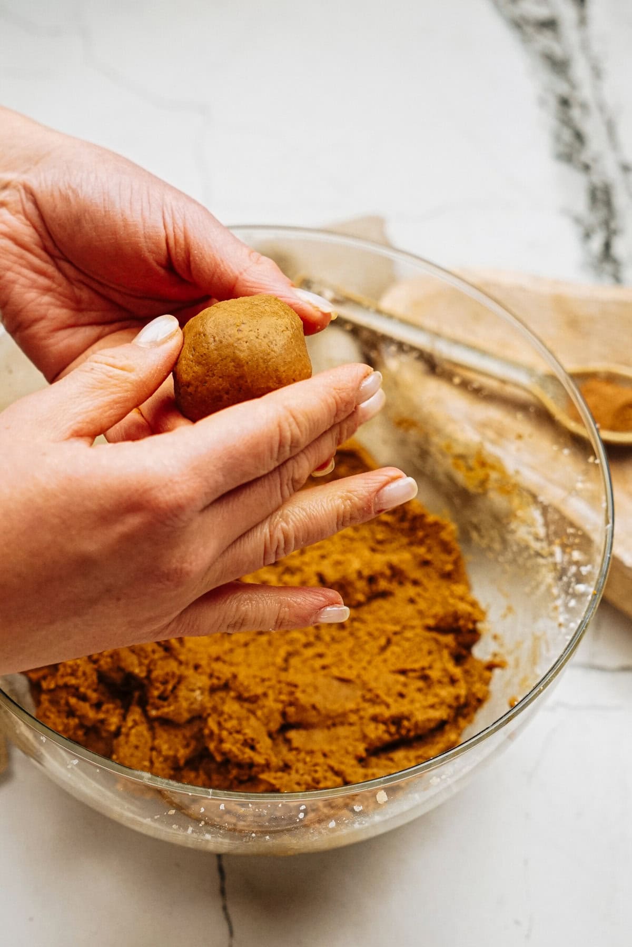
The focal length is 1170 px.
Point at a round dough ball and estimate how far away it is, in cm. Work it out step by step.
Position in the image: (239, 354)
Edge pixels: (175, 390), (299, 320)
Apparent size = √((299 − 175)² + (390 − 320)²) = 142 px
Actual size ≈ 4.0 cm
Depth = focal length × actual size / apparent size = 1170 × 4.0 / 142 = 33.0 cm
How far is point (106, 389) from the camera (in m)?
0.307
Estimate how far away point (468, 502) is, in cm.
44.0
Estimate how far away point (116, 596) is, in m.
0.302
